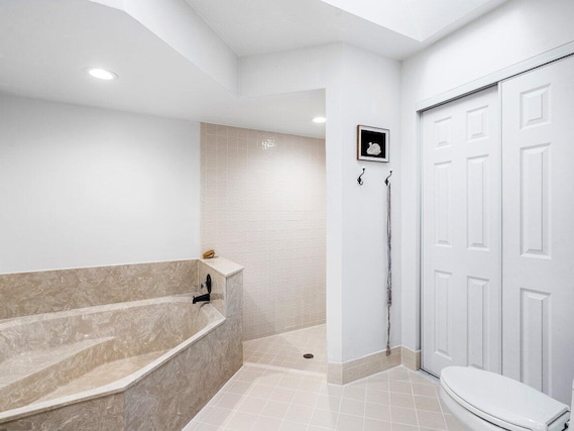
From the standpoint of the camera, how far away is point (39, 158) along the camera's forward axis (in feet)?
7.98

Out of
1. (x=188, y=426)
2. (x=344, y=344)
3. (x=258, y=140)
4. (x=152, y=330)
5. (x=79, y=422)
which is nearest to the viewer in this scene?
(x=79, y=422)

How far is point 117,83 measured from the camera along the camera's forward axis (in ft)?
7.01

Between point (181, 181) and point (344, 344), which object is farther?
point (181, 181)

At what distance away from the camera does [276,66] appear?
7.52 feet

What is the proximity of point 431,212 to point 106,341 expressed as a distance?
107 inches

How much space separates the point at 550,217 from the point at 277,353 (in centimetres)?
231

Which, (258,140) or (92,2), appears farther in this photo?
(258,140)

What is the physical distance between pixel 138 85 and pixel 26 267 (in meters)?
1.66

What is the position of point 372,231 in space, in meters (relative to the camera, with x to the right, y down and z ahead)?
(0.65, 0.12, 2.26)

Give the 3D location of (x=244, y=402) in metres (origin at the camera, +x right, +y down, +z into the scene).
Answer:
(-0.28, 1.22, 1.99)

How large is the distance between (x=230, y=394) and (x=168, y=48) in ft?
7.21

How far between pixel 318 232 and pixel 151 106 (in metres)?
2.09

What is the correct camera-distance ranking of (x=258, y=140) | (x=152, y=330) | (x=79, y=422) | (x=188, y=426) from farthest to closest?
(x=258, y=140)
(x=152, y=330)
(x=188, y=426)
(x=79, y=422)

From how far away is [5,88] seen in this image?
87.4 inches

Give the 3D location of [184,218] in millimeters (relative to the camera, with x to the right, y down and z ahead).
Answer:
(-996, 30, 2968)

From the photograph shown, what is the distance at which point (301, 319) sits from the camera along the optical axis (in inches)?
134

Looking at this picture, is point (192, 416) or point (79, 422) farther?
point (192, 416)

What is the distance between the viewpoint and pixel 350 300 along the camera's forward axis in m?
2.18

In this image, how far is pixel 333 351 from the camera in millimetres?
2183

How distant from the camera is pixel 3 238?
92.4 inches

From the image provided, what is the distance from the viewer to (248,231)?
3.17m

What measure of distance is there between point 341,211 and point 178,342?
5.99 ft
